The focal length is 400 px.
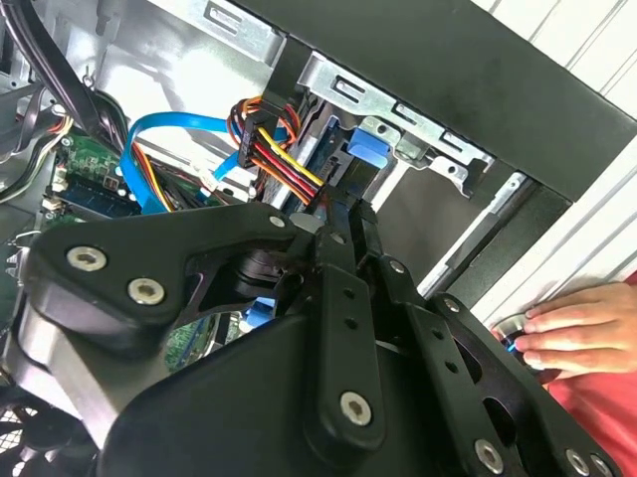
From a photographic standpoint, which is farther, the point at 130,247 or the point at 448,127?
the point at 448,127

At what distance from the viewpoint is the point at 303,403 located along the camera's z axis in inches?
2.60

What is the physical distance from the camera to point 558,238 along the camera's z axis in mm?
382

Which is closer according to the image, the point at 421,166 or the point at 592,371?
the point at 421,166

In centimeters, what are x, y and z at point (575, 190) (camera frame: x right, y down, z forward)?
(10.4, -1.9, 15.6)

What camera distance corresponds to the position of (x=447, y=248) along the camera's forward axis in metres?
0.18

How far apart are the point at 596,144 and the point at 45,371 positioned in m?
0.18

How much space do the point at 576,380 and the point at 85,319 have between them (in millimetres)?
748

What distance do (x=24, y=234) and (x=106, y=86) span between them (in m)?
0.14

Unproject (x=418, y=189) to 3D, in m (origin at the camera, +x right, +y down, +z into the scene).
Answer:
(0.071, -0.033, 0.274)

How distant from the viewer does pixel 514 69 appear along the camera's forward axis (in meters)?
0.13

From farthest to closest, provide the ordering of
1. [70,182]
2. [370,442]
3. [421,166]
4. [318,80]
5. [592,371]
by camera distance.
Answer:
[592,371]
[70,182]
[421,166]
[318,80]
[370,442]

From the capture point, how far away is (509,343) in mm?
422

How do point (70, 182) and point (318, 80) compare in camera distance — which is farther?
point (70, 182)

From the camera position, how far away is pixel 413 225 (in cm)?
25.7

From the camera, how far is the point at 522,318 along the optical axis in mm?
430

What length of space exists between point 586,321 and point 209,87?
40.2cm

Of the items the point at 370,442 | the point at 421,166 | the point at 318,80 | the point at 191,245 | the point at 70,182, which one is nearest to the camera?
the point at 370,442

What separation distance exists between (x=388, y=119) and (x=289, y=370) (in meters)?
0.10

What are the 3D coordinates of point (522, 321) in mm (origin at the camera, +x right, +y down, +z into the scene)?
(225, 93, 429)

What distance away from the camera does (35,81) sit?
0.22 m

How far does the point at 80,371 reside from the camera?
6.5 centimetres

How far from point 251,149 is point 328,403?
121 millimetres
